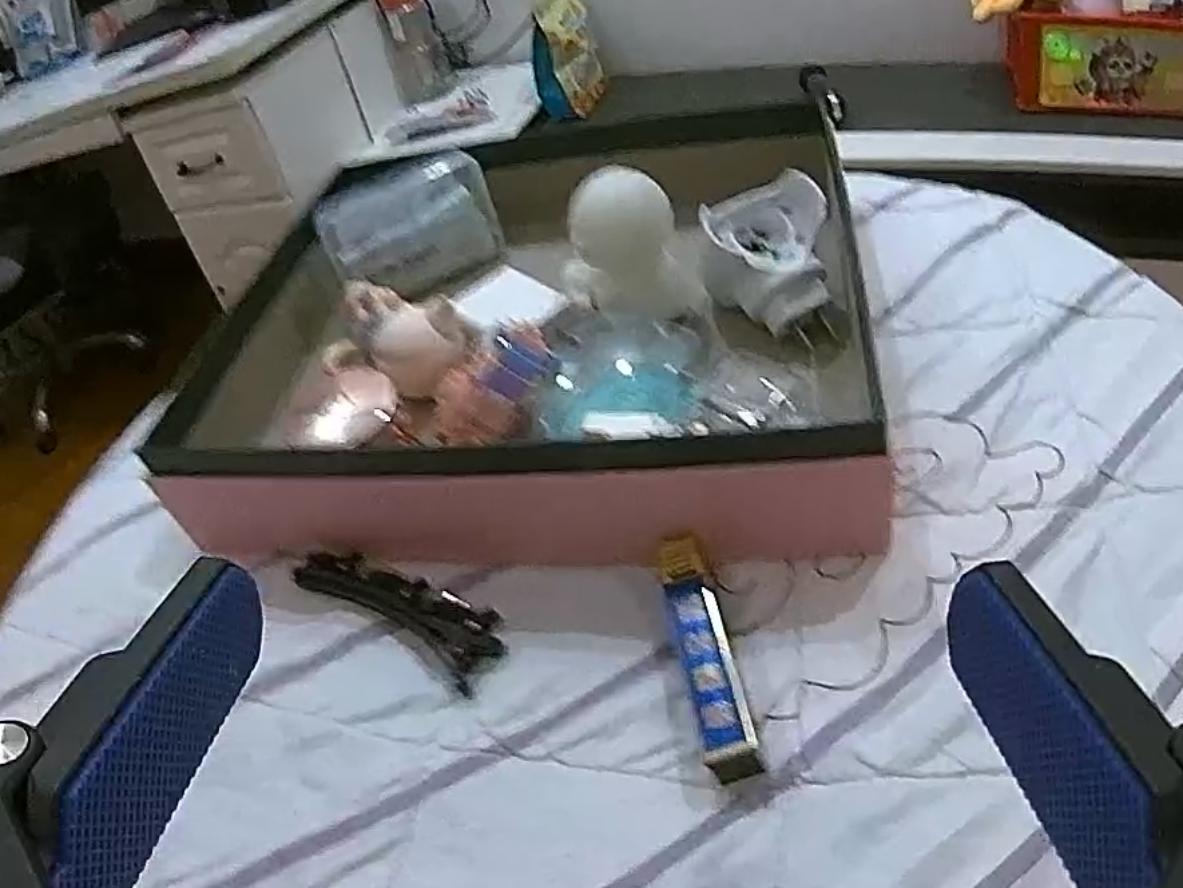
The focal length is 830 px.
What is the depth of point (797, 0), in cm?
131.2
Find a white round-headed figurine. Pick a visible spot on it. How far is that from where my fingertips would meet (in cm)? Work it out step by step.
Where the fingertips would meet: at (605, 562), depth: about 12.9 cm
White round-headed figurine: at (626, 266), depth: about 33.4 cm
Ahead = object depth - fingertip depth = 33.4 - 12.9 = 20.5 cm
Right of the fingertips: about 1.0 cm
Down from the fingertips: about -6.4 cm
Distance = sqrt(ahead^2 + right^2 + down^2) = sqrt(20.5^2 + 1.0^2 + (-6.4)^2) = 21.5 cm
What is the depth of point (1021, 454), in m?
0.266
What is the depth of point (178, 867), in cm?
19.9
